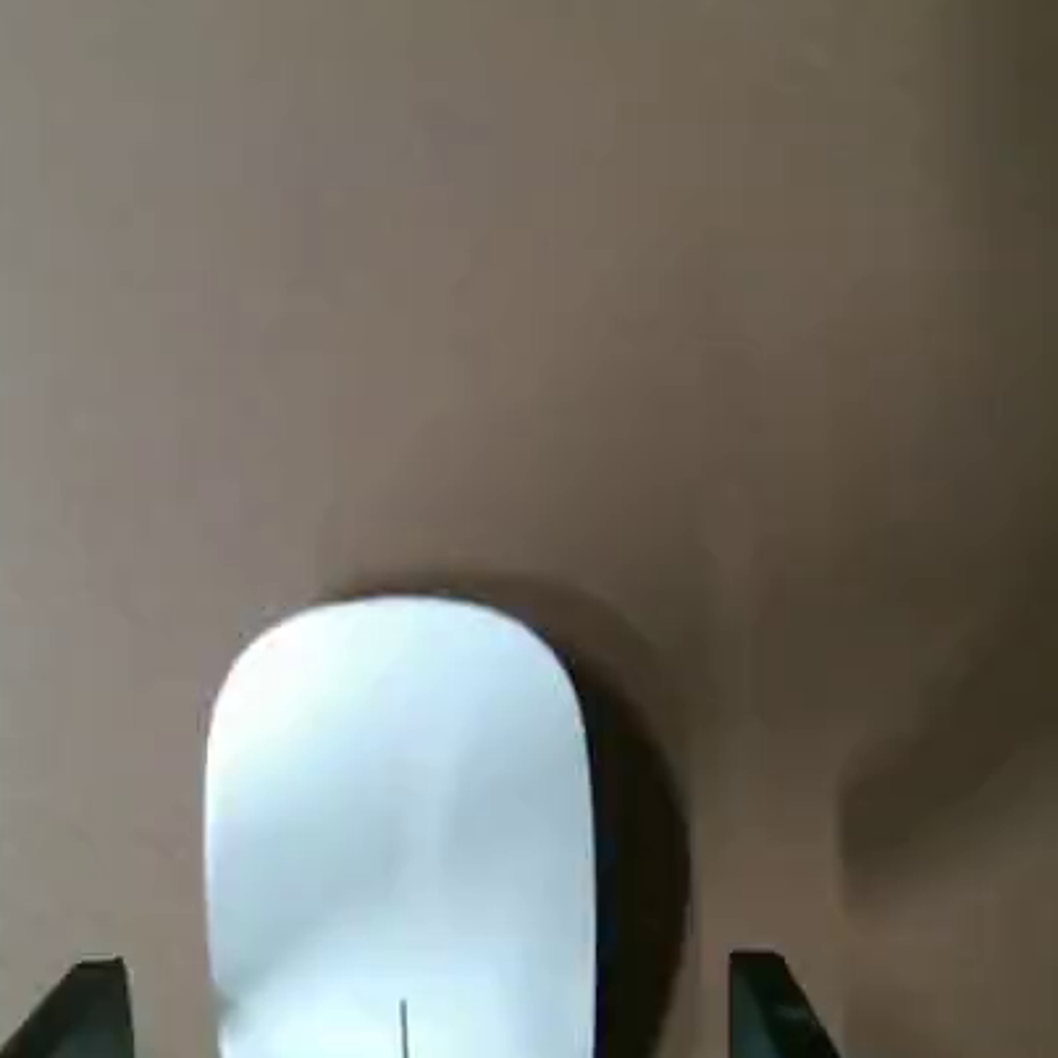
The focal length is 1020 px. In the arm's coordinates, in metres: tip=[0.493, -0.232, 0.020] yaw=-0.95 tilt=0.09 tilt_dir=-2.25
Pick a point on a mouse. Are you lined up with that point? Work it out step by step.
Mouse: pixel (400, 899)
Where the gripper would land: (438, 966)
Offset right in the picture ≈ -0.006 m
Offset up in the picture ≈ 0.013 m
Picture right, in the arm's axes = (cos(yaw), sin(yaw)) = (cos(-0.95), sin(-0.95)) = (0.582, -0.813)
Picture up, in the arm's axes = (-sin(yaw), cos(yaw)) = (0.813, 0.582)
Move = offset right × picture right + offset up × picture up = -0.006 × (0.582, -0.813) + 0.013 × (0.813, 0.582) = (0.007, 0.012) m
New position = tip + move = (0.493, -0.232) + (0.007, 0.012) = (0.500, -0.220) m
Distance to move = √(0.007² + 0.012²) = 0.014 m
Lined up (within 0.02 m)? 0.014 < 0.02, so yes
